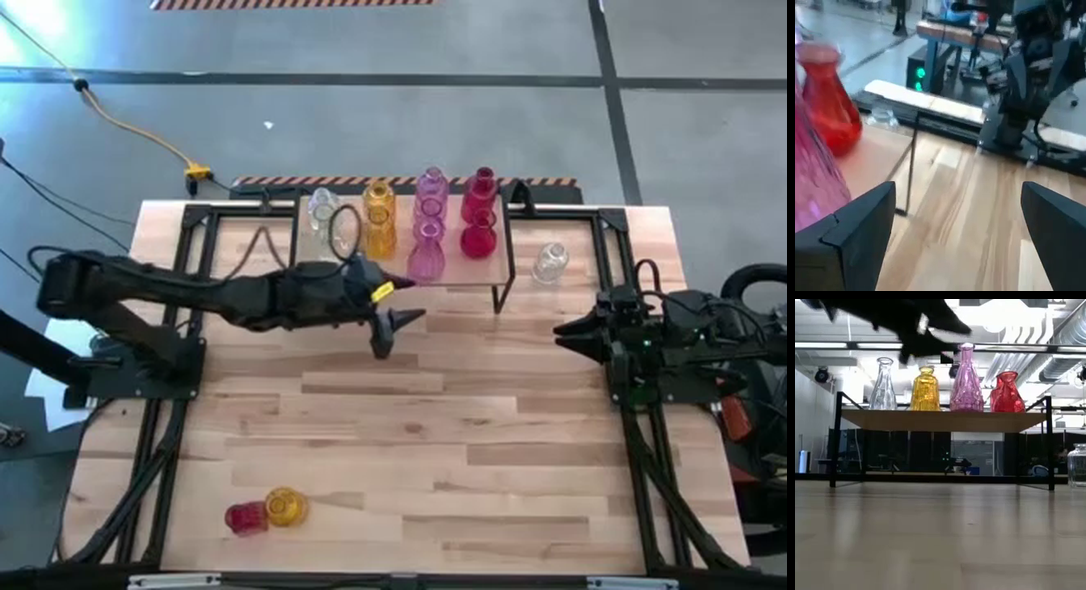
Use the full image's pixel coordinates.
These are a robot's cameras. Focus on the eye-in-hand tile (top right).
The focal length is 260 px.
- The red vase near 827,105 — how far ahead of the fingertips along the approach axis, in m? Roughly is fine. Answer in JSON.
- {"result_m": 0.15}
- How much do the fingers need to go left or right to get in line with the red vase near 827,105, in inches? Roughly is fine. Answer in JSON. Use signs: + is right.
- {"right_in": -4}
